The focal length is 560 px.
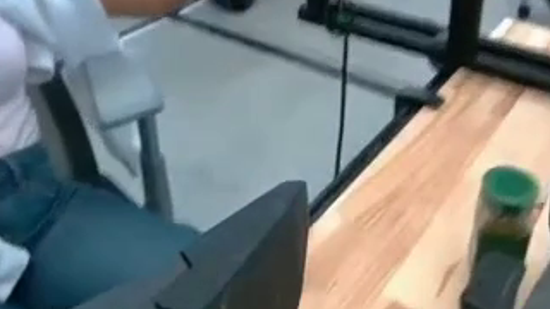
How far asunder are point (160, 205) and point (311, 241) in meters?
0.399

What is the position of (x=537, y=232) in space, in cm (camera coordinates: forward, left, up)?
(50.2, -25.0, -7.6)

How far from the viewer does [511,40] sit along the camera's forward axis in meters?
0.766

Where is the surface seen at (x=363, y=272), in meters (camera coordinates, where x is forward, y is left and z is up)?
(0.494, -0.080, -0.104)

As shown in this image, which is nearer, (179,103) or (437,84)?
(437,84)

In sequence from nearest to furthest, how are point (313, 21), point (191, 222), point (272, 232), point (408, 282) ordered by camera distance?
point (272, 232) < point (408, 282) < point (313, 21) < point (191, 222)

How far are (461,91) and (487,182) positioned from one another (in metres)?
0.311

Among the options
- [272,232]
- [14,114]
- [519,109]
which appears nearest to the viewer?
[272,232]

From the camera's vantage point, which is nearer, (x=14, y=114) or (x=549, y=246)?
(x=549, y=246)

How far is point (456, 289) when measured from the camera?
466 mm

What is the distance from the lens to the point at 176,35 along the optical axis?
2.559 meters

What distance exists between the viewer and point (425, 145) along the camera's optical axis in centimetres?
62.0

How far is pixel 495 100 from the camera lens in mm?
674

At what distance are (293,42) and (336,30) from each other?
5.176 feet

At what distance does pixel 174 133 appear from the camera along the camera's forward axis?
1978mm

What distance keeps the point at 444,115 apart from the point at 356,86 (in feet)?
4.739

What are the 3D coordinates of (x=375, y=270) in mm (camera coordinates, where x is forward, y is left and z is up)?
(494, -90, -103)

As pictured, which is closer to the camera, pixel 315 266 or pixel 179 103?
pixel 315 266

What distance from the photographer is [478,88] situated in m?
0.698

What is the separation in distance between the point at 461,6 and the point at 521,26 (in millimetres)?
183

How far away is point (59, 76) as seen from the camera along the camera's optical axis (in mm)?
804

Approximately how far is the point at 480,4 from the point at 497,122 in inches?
6.41

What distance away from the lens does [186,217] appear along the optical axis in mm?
1660
